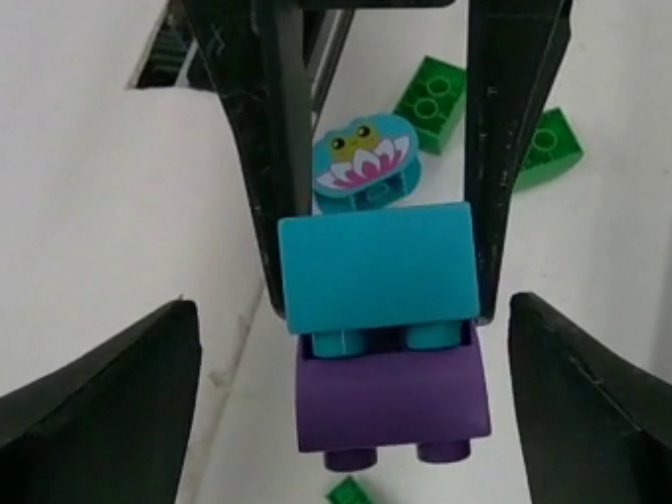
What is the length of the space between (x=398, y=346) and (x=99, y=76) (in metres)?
0.42

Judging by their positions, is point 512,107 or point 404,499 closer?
point 512,107

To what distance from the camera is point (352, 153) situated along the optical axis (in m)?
0.41

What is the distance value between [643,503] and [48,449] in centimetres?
6.1

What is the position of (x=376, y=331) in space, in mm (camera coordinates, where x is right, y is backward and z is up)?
(7, -133, -13)

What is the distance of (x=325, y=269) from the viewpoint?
0.13 m

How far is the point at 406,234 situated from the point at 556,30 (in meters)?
0.04

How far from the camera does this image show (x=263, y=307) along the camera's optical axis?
0.42 metres

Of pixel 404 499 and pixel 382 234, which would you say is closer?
pixel 382 234

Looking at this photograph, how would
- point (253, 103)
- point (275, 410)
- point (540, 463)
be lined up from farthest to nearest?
point (275, 410)
point (253, 103)
point (540, 463)

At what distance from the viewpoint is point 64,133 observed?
482 mm

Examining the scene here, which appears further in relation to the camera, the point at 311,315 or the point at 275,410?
the point at 275,410

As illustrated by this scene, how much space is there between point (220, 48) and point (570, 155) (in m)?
0.30

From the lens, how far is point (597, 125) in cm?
43.0

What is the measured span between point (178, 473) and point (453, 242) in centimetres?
6.1

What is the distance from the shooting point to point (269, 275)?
6.17 inches

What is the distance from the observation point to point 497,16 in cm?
13.0

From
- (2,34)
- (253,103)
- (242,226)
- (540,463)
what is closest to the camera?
(540,463)

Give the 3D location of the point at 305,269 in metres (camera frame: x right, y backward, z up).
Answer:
(-0.005, -0.130, -0.003)

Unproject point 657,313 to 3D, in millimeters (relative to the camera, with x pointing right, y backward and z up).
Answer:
(161, -385, -31)

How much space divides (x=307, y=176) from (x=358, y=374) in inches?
2.02

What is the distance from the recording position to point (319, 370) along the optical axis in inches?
5.11

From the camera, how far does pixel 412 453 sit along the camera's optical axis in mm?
377
